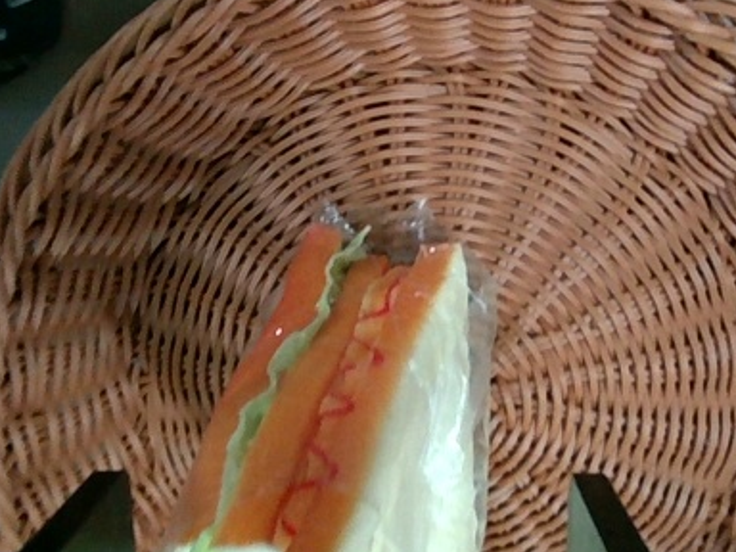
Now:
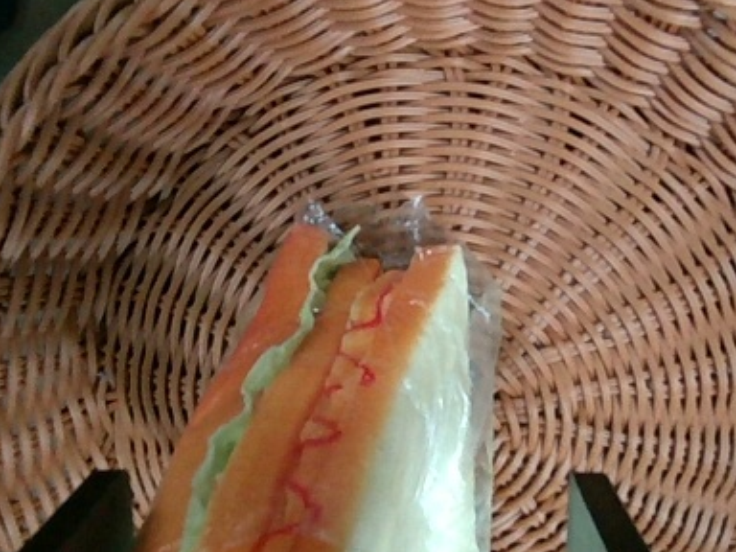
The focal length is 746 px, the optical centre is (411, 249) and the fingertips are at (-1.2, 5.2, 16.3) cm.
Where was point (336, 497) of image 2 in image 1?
[351, 458]
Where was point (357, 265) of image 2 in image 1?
[368, 261]
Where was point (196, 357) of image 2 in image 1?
[222, 344]
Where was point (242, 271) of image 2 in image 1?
[264, 266]
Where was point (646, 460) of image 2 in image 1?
[630, 440]
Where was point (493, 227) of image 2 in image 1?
[491, 226]
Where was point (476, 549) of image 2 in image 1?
[474, 517]
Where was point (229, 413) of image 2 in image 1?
[257, 389]
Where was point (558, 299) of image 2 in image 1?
[550, 293]
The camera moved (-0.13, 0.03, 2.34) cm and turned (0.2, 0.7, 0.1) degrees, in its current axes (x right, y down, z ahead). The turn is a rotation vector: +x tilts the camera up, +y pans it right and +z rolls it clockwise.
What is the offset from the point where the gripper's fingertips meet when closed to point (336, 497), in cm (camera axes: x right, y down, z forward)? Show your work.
In image 1: (351, 458)
Lens distortion: small
Without the rotation = (351, 458) rotated by (-0.2, -0.7, -0.1) degrees = (342, 461)
Parallax in y = 461 - 497 = -36 px
Pixels from centre = 461 - 249 = 212 px
Depth = (focal length × move down - pixels from centre × move ahead) / parallax = (746 × 0.03 - 212 × 2.34) / (-36) = (22.38 - 496.08) / (-36) = -473.7 / (-36) = 13.2 cm
Right of the camera = (x - centre x) × depth / focal length = (336 - 411) × 13.2 / 746 = -1.3 cm
Down from the camera = (y - centre y) × depth / focal length = (497 - 249) × 13.2 / 746 = 4.4 cm
Offset = (right, down, depth) - fingertips = (-1.3, 4.4, 13.2) - (-1.2, 5.2, 16.3) = (-0.1, -0.8, -3.1) cm
Between the fingers? maybe
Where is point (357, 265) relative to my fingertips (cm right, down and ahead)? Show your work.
In image 1: (368, 261)
Lens distortion: small
Without the rotation = (368, 261) rotated by (-0.2, -0.7, -0.1) degrees = (359, 264)
Parallax in x = 359 - 357 = 2 px, too small to triangulate
Estimated depth ≈ 20.5 cm
Right of the camera = (x - centre x) × depth / focal length = (357 - 411) × 20.5 / 746 = -1.5 cm
Down from the camera = (y - centre y) × depth / focal length = (265 - 249) × 20.5 / 746 = 0.4 cm
Offset = (right, down, depth) - fingertips = (-1.5, 0.4, 20.5) - (-1.2, 5.2, 16.3) = (-0.3, -4.8, 4.2) cm
Between the fingers? no
